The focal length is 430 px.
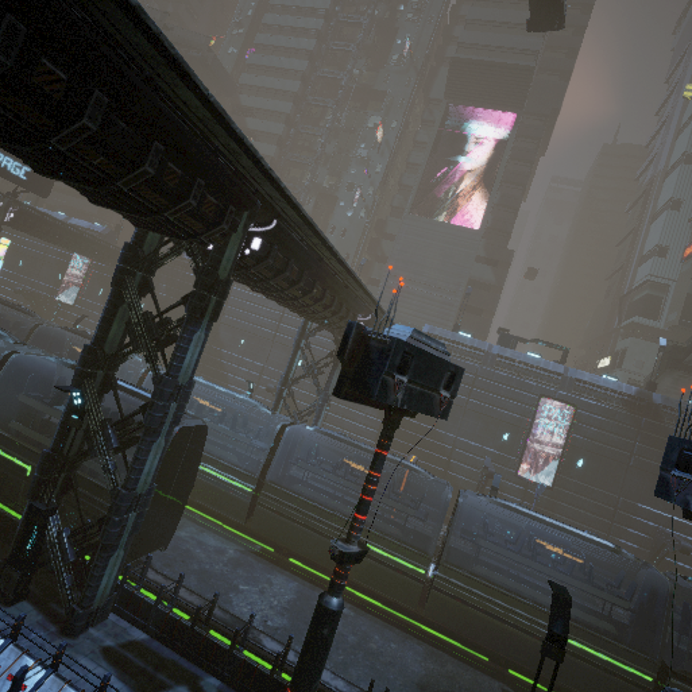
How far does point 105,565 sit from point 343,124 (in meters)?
56.2

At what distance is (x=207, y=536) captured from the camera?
66.8 feet

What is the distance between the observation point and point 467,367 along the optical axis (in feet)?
116

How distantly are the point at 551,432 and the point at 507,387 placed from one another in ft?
14.7

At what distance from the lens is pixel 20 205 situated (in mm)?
33904

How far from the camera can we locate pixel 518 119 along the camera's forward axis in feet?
157

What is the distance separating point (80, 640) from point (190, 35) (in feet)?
193

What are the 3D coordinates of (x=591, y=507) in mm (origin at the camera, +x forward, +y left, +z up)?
(31897, -17959, -11769)

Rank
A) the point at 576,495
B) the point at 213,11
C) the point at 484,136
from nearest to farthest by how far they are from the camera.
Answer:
the point at 576,495 < the point at 484,136 < the point at 213,11

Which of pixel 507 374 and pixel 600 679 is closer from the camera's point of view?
pixel 600 679

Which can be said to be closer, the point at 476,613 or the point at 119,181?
the point at 119,181

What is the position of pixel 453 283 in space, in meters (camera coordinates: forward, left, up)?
(47.49, -11.98, 6.94)

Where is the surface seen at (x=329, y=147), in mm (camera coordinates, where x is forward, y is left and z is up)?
(55207, 2063, 25852)

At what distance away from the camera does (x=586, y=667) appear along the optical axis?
16175 mm

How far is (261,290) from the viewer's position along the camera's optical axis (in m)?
17.0

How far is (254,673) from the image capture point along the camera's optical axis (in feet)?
36.0

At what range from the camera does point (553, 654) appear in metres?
8.21

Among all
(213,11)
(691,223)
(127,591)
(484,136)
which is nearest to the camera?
(127,591)

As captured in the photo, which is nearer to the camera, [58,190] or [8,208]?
[8,208]

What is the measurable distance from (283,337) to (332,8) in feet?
153

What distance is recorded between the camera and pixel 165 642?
11653 mm

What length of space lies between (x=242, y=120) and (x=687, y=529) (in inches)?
2431

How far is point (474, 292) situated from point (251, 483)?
37433mm
